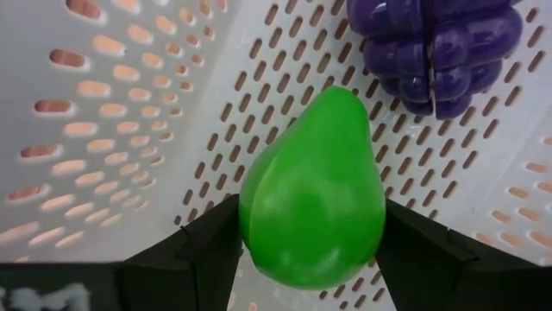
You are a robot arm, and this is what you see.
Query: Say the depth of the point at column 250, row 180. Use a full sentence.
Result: The estimated depth of the point at column 250, row 180 from the camera is 85 mm.
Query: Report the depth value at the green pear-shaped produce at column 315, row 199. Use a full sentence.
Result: In camera coordinates, the green pear-shaped produce at column 315, row 199 has a depth of 73 mm.
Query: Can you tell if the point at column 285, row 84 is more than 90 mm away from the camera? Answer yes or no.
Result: yes
